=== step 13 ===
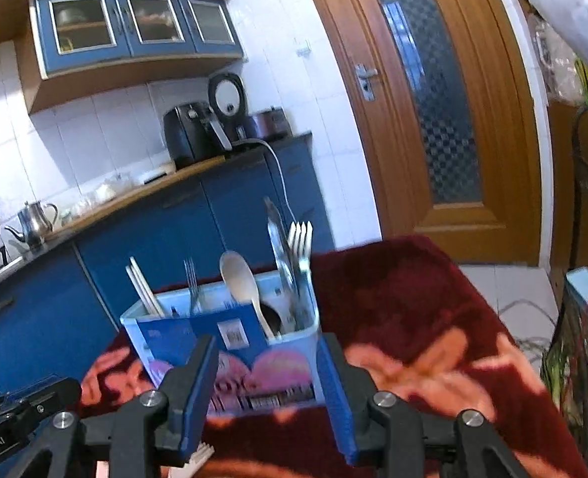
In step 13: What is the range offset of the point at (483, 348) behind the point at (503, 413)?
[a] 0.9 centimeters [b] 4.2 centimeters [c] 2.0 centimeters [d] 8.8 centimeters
[d]
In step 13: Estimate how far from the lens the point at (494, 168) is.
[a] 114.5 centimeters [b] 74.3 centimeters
[a]
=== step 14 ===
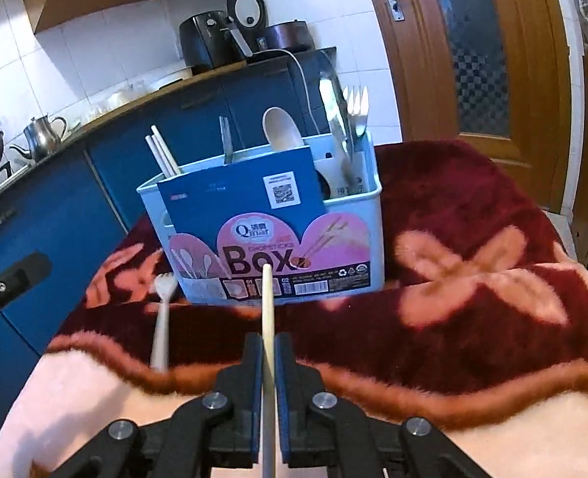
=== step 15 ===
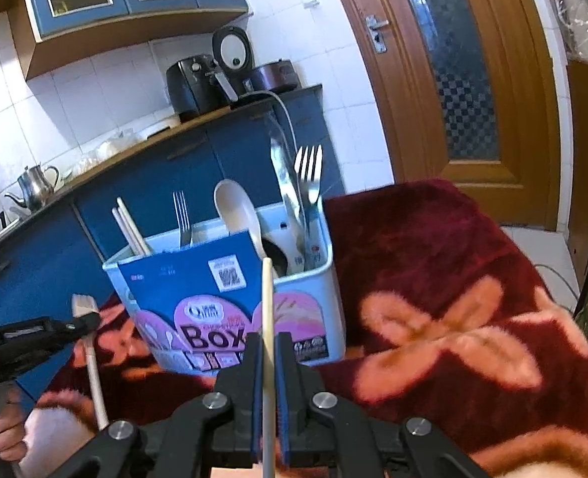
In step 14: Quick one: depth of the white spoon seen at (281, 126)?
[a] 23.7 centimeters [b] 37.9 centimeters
[a]
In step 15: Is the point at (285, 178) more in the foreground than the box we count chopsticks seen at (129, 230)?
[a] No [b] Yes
[b]
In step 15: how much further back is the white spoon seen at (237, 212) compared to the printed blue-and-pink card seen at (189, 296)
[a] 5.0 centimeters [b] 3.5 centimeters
[b]
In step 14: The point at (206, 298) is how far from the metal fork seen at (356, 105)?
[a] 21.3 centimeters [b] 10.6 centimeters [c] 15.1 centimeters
[a]
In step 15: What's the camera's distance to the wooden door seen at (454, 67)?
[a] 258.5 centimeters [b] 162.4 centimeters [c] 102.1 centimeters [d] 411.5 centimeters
[c]
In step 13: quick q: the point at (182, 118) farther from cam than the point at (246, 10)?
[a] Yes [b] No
[b]
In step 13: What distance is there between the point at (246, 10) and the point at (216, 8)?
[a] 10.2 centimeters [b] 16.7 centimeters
[b]
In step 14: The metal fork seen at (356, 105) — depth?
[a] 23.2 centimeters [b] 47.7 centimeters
[a]
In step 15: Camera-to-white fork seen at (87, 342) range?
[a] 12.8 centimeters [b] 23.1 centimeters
[b]
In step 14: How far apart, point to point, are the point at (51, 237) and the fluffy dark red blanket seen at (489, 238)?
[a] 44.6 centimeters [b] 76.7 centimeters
[b]
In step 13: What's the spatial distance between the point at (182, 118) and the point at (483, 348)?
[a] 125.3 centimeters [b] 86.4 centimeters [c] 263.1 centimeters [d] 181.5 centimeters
[a]
